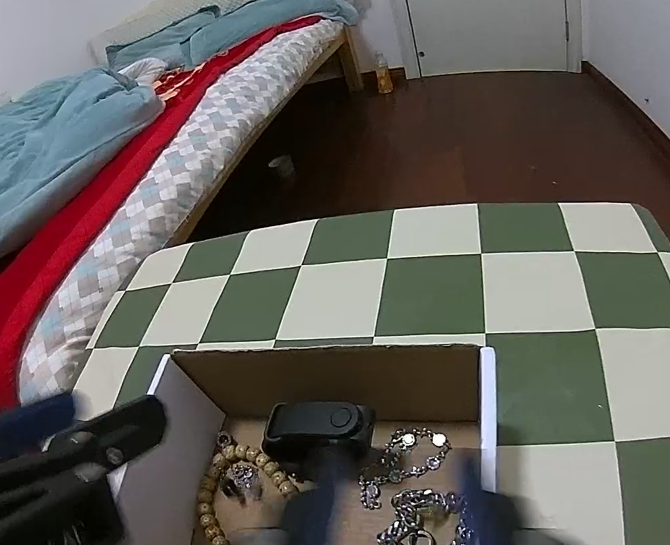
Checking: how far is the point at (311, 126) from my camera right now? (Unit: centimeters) 183.7 cm.
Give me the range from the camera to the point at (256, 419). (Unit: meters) 0.257 m.
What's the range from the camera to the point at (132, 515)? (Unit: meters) 0.170 m.
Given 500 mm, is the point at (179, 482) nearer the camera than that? Yes.
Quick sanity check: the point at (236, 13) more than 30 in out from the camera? Yes.
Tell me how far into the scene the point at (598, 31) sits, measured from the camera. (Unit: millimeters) 1433 mm.
